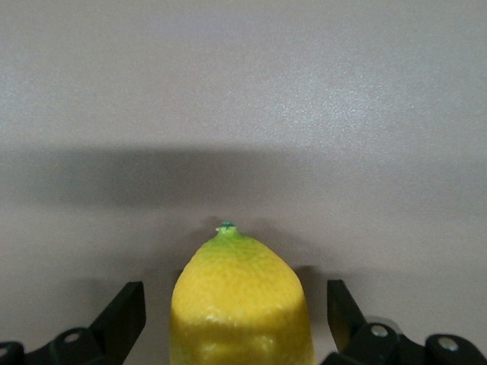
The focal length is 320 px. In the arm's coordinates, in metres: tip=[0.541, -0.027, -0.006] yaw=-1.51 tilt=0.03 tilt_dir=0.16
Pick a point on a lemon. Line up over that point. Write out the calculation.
Lemon: pixel (240, 311)
Going straight down, the gripper lands at: (236, 285)
Offset right in the image: about 0.004 m
Offset up in the image: about 0.011 m (measured in the arm's xy plane; from this camera angle, the point appears below the landing spot)
Image right, in the arm's axes = (cos(yaw), sin(yaw)) = (cos(-1.51), sin(-1.51)) = (0.061, -0.998)
Image up, in the arm's axes = (-sin(yaw), cos(yaw)) = (0.998, 0.061)
Move = offset right * image right + offset up * image up = 0.004 * (0.061, -0.998) + 0.011 * (0.998, 0.061) = (0.011, -0.003) m
New position = tip + move = (0.541, -0.027) + (0.011, -0.003) = (0.552, -0.030) m
Length of the move = sqrt(0.011^2 + (-0.003)^2) = 0.011 m
Lined up already (within 0.02 m)? 0.011 < 0.02, so yes
